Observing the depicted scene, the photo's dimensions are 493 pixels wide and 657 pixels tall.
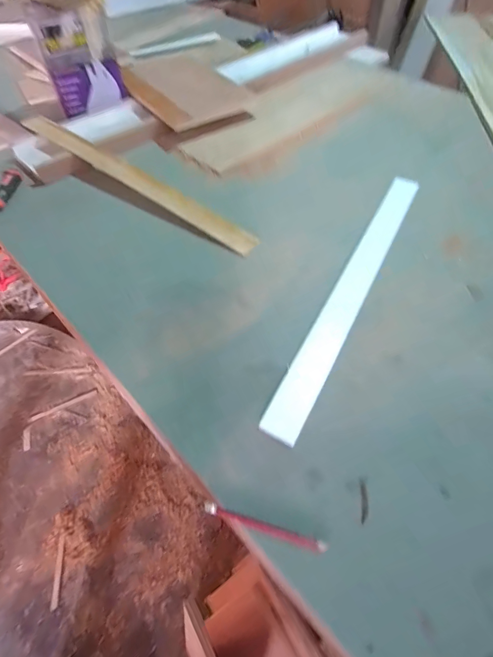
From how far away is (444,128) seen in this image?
909mm

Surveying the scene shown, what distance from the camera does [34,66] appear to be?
1.161 meters

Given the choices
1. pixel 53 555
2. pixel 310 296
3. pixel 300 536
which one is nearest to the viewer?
pixel 300 536

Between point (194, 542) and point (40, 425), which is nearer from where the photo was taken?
point (194, 542)

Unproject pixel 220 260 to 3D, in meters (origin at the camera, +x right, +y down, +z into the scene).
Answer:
(-0.047, -0.123, 0.643)

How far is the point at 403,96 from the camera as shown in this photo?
104.7 centimetres

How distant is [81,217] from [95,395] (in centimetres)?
86.3

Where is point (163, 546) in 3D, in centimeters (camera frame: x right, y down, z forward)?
(-25.5, 66.9, 109.1)

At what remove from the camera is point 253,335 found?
0.543 m

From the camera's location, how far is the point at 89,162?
0.773 m

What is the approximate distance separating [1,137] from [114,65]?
343mm

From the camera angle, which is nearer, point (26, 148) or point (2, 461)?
point (26, 148)

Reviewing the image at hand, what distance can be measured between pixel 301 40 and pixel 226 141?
2.162ft

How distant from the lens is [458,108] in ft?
3.208

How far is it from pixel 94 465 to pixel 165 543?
14.05 inches

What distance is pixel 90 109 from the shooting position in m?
0.942

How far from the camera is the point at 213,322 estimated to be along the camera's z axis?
1.843ft

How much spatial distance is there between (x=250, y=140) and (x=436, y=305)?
60.2 cm

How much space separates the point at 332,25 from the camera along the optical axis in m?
1.335

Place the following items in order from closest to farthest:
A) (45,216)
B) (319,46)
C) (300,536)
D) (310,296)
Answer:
(300,536), (310,296), (45,216), (319,46)

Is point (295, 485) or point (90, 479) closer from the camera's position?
point (295, 485)

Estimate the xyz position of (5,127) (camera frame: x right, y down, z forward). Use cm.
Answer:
(-62.6, -52.1, 92.6)

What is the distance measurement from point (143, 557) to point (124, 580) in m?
0.072
